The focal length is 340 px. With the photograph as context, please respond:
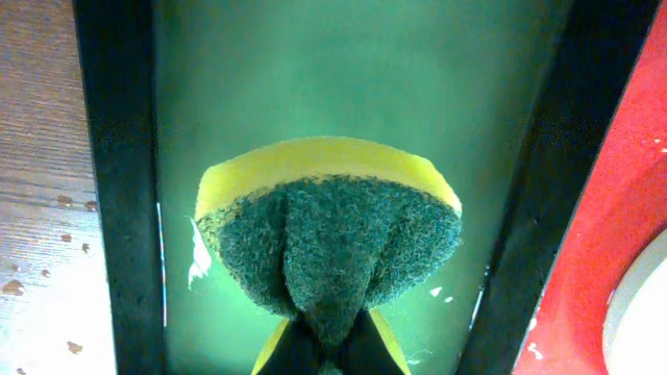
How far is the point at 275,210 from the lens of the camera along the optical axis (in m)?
0.07

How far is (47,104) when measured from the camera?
0.17 metres

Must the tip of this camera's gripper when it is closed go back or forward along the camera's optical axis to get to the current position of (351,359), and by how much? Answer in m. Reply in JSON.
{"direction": "back", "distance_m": 0.035}

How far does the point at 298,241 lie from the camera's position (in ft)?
0.22

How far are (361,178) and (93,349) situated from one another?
244mm

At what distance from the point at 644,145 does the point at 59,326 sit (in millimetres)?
339

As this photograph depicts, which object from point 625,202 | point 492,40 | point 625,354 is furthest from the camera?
point 625,354

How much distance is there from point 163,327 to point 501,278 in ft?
0.62

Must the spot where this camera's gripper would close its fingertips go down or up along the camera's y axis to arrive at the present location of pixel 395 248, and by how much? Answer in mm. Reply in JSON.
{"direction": "up", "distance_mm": 21}

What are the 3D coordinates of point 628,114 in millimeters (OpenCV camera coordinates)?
(135, -34, 153)

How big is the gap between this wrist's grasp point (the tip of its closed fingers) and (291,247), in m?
0.04

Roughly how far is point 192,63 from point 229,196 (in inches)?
4.60

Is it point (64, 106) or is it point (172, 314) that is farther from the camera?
point (172, 314)

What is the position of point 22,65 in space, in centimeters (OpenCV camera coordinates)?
(-15.0, -5.9, 16.1)

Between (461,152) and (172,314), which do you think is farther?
(172,314)

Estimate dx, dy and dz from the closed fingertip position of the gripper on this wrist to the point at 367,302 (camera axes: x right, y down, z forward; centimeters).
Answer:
(0.9, -0.7, -1.5)

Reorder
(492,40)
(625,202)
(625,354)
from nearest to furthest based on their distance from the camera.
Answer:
1. (492,40)
2. (625,202)
3. (625,354)

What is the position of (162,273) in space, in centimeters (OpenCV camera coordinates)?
(-9.6, 4.7, 18.7)

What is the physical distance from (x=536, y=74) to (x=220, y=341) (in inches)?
8.74

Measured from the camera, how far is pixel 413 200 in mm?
66

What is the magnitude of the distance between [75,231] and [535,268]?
0.24m

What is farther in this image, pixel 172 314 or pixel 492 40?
pixel 172 314

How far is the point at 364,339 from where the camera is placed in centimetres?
6.8

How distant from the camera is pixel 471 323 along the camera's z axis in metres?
0.19

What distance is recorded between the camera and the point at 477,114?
0.16 m

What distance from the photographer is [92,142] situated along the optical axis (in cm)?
12.9

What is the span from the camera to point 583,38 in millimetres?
133
